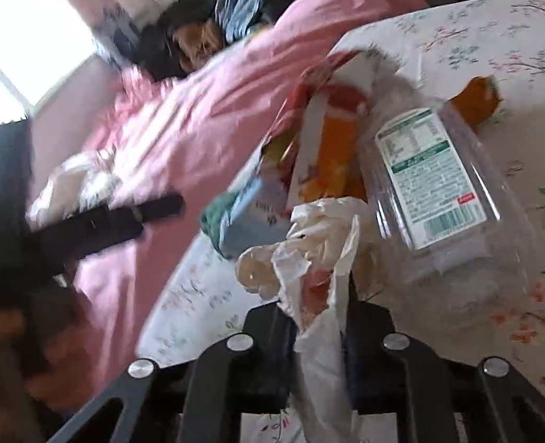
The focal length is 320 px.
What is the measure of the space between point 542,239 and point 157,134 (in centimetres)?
63.1

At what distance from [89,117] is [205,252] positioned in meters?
1.374

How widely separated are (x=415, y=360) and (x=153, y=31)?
67.34 inches

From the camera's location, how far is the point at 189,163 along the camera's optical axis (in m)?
0.389

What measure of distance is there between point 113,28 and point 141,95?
0.481 m

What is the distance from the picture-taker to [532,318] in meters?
0.096

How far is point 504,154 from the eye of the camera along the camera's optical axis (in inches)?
5.83

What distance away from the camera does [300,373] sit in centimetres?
7.8

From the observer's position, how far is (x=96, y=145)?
111.5 cm

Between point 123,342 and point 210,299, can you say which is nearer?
point 210,299

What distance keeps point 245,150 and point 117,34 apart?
1369 mm

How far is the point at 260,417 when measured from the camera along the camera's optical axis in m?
0.154

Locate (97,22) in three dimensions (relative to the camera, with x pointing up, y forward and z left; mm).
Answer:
(887, 1128, 855)

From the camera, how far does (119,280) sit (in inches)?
13.99

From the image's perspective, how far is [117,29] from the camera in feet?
4.012

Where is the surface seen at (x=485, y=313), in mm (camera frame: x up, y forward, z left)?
(-41, 113, -90)

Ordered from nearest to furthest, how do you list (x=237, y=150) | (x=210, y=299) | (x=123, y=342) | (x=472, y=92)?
(x=472, y=92) < (x=210, y=299) < (x=123, y=342) < (x=237, y=150)

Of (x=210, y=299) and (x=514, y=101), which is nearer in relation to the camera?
(x=514, y=101)

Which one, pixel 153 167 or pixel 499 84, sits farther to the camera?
pixel 153 167

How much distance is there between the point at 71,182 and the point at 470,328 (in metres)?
0.920

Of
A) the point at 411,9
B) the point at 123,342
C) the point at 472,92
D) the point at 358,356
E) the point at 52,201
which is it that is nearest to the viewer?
the point at 358,356

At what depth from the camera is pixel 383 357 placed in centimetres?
7.2

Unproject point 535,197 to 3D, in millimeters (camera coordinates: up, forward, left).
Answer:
(11, 122, -131)
